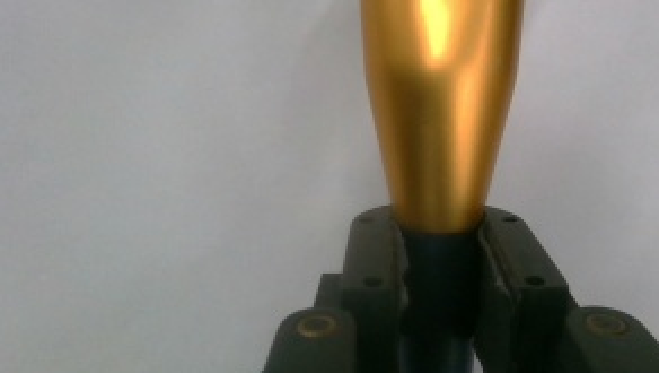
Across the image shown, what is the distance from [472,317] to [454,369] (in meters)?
0.010

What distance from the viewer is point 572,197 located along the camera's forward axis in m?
0.141

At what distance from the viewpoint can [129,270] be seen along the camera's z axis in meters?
0.135

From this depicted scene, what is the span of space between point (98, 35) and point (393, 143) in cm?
10.2

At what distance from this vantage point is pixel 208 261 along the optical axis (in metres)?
0.136

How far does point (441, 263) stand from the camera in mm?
81

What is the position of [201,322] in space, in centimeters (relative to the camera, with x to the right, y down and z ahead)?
(-3.4, 3.6, 13.4)

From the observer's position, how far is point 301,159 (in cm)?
14.0

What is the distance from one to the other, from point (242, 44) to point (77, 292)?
0.262 feet

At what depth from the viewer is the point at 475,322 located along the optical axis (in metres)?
0.084

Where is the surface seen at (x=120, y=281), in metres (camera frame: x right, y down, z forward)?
(-0.054, 0.025, 0.135)

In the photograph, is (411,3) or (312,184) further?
(312,184)

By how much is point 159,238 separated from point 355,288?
0.273ft

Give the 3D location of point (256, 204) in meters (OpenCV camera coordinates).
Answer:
(-0.020, 0.005, 0.138)

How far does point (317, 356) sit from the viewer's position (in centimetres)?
6.0

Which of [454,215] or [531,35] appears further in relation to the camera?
[531,35]

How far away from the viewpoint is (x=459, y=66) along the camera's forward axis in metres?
0.073

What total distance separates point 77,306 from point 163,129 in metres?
0.051

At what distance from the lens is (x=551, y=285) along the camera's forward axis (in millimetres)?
65

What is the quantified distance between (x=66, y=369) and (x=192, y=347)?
0.032 metres

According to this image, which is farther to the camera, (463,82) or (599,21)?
(599,21)
